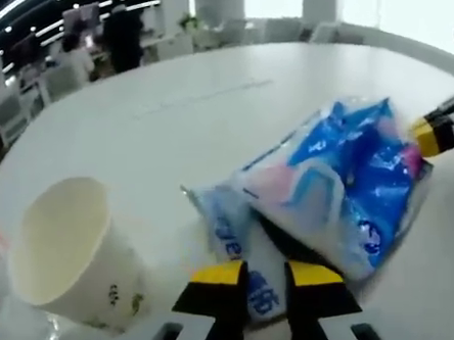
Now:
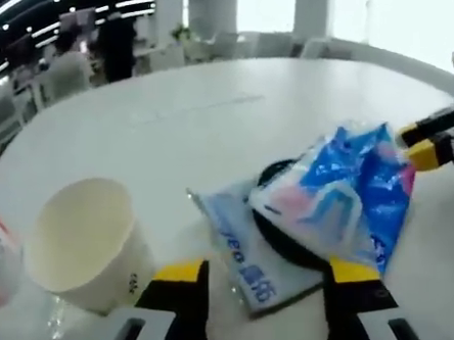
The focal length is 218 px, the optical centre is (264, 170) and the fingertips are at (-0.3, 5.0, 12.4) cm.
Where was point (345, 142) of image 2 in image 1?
[342, 118]
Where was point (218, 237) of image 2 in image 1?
[214, 236]
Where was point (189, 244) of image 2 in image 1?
[185, 246]
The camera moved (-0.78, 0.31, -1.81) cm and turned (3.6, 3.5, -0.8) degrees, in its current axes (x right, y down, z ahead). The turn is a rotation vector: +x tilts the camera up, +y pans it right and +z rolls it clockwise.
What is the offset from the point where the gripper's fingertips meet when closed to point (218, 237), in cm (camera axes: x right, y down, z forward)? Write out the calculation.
In image 1: (214, 236)
Lens distortion: small
With the camera's turn undone = (214, 236) rotated by (-3.6, -3.5, 0.8) degrees = (197, 252)
Disparity in x = 197 - 218 = -21 px
Pixels from centre = 197 - 264 = -67 px
Depth = (focal length * move right - pixels from centre * move ahead) / disparity = (218 * (-0.78) - (-67) * (-1.81)) / (-21) = (-170.04 - 121.27) / (-21) = -291.31 / (-21) = 13.9 cm
Right of the camera ≈ -3.1 cm
Down from the camera ≈ 4.5 cm
Offset = (right, down, depth) - fingertips = (-3.1, 4.5, 13.9) - (-0.3, 5.0, 12.4) = (-2.8, -0.5, 1.5) cm
Would the fingertips close on that exact spot? maybe
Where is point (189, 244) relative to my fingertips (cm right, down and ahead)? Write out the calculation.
In image 1: (185, 246)
Lens distortion: large, but it has little effect on this depth
With the camera's turn undone = (185, 246) rotated by (-3.6, -3.5, 0.8) degrees = (166, 263)
Disparity in x = 166 - 189 = -23 px
Pixels from centre = 166 - 264 = -98 px
Depth = (focal length * move right - pixels from centre * move ahead) / disparity = (218 * (-0.78) - (-98) * (-1.81)) / (-23) = (-170.04 - 177.38) / (-23) = -347.42 / (-23) = 15.1 cm
Right of the camera ≈ -5.6 cm
Down from the camera ≈ 5.6 cm
Offset = (right, down, depth) - fingertips = (-5.6, 5.6, 15.1) - (-0.3, 5.0, 12.4) = (-5.3, 0.6, 2.7) cm
Would the fingertips close on that exact spot? no
